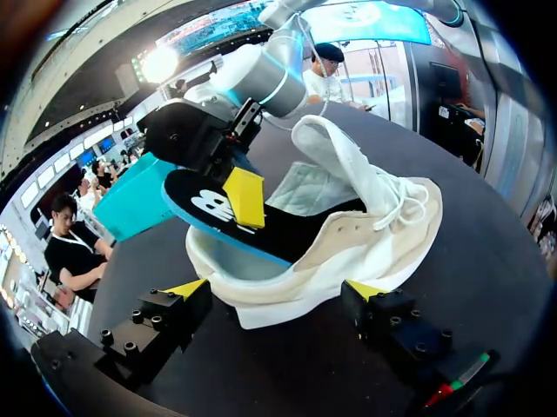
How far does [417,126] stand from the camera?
4.085ft

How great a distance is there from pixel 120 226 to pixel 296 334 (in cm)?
52.0

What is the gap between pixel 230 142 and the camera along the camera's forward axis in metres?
0.16

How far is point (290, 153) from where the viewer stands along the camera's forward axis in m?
0.46

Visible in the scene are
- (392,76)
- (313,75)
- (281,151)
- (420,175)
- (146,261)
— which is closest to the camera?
(420,175)

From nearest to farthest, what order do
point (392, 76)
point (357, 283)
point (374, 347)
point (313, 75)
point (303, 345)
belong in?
point (374, 347), point (357, 283), point (303, 345), point (313, 75), point (392, 76)

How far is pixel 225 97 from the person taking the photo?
216 millimetres

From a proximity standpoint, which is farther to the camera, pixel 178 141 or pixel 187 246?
pixel 178 141

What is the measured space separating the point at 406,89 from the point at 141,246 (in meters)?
2.19

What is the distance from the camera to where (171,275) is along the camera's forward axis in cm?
26.4

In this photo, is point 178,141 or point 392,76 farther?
point 392,76

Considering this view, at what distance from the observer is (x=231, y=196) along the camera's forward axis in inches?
4.83

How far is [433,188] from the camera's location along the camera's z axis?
0.493 feet

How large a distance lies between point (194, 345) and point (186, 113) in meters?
0.26

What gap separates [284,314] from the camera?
158mm

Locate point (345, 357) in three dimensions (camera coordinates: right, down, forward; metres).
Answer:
(0.064, 0.136, 0.124)

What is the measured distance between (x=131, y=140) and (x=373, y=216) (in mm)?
7818

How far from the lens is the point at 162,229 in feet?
1.24

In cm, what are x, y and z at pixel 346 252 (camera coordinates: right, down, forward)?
(4.7, 2.7, 11.6)

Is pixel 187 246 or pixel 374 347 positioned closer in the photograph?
pixel 374 347

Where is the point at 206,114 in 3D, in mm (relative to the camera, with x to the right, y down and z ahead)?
(-69, -97, 153)

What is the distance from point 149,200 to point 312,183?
15.01 inches

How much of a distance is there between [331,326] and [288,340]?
4.5 centimetres
